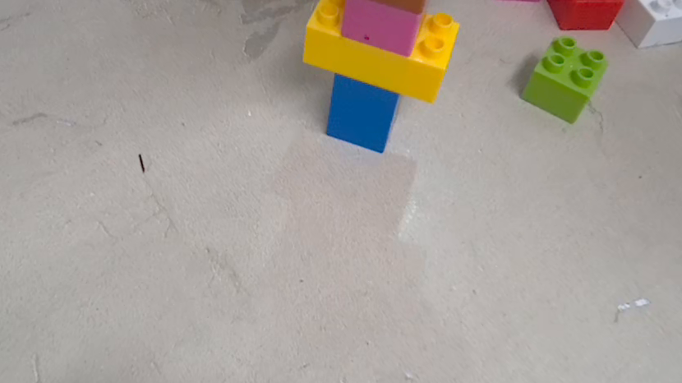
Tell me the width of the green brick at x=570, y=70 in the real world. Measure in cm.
3.1 centimeters
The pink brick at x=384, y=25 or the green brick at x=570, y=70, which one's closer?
the pink brick
